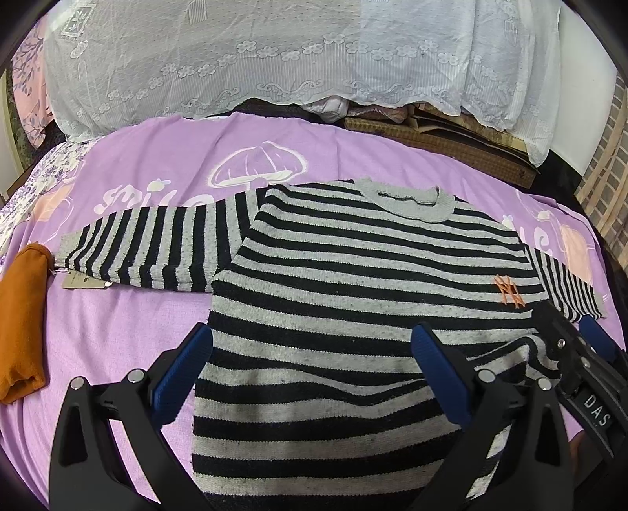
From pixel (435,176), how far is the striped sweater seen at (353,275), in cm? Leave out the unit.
26.7
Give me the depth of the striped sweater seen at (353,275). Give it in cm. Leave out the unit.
23.1
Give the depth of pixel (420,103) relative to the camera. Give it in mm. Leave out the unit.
486
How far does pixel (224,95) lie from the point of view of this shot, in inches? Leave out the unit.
20.3
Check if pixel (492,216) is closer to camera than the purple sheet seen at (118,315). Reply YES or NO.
NO
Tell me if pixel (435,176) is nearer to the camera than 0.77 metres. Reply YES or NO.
YES
